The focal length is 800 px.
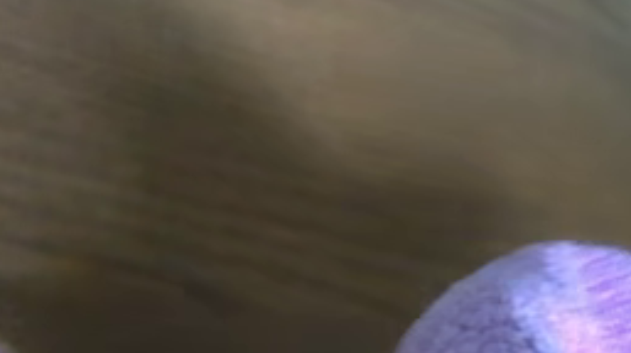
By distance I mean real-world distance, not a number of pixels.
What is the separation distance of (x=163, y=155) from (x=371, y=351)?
5.21 inches

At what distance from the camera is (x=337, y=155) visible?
424 mm

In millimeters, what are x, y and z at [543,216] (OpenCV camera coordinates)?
(140, 24, 477)

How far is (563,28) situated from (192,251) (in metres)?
0.320

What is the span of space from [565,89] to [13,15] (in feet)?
1.077

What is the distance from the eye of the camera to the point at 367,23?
0.467 meters

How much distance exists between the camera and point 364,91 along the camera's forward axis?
1.468ft

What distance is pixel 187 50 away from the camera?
408 mm

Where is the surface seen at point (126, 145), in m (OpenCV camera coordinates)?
(-0.078, -0.012, 0.376)

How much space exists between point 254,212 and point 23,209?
9.5 centimetres

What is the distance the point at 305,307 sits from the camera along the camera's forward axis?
0.384 metres

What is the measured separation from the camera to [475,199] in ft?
1.497

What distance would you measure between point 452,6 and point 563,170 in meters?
0.125

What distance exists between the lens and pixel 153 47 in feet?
1.313

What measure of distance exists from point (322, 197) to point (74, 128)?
114 mm

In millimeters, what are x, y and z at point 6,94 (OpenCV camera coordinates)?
(-120, -32, 363)

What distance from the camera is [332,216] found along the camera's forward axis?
1.343 feet

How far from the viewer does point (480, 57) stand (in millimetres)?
500

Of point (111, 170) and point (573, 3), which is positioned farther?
point (573, 3)
